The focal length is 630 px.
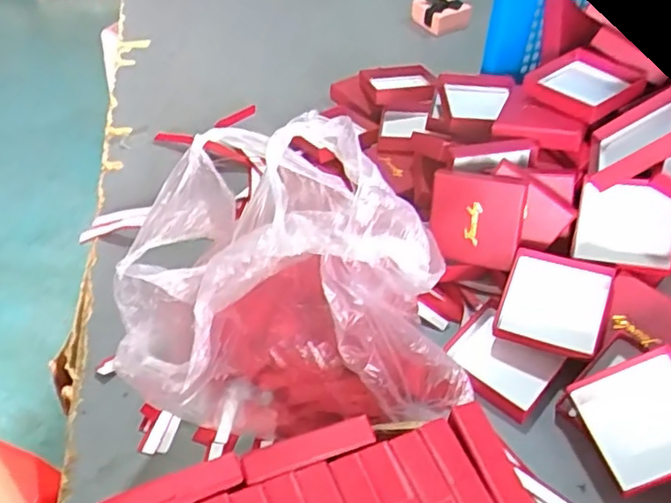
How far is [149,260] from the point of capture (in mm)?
413

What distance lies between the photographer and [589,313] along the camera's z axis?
58.6 cm

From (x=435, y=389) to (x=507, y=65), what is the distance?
0.51 metres

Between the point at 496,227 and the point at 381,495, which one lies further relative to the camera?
the point at 496,227

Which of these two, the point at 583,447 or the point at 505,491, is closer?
the point at 505,491

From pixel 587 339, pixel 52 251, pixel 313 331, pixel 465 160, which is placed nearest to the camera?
pixel 313 331

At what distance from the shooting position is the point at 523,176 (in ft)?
2.06

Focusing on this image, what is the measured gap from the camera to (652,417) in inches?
19.87

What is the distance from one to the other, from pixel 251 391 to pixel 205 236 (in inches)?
6.75

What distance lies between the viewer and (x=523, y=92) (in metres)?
0.71

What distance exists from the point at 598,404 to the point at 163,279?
36.9cm

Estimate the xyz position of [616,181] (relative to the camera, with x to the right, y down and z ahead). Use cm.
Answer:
(27.3, -6.8, 60.1)

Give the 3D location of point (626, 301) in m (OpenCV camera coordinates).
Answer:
(0.275, 0.047, 0.587)

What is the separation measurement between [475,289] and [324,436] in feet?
0.95

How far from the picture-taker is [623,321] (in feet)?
1.89

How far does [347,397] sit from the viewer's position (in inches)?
21.07

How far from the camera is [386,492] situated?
401 millimetres

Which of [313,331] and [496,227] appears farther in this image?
[496,227]

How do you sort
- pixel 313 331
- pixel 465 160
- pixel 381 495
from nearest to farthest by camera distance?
pixel 381 495 → pixel 313 331 → pixel 465 160

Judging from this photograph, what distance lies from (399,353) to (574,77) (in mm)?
428

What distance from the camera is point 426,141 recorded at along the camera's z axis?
750 mm

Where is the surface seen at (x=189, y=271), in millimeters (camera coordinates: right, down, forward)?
(-98, 13, 420)

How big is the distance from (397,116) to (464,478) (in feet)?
1.81
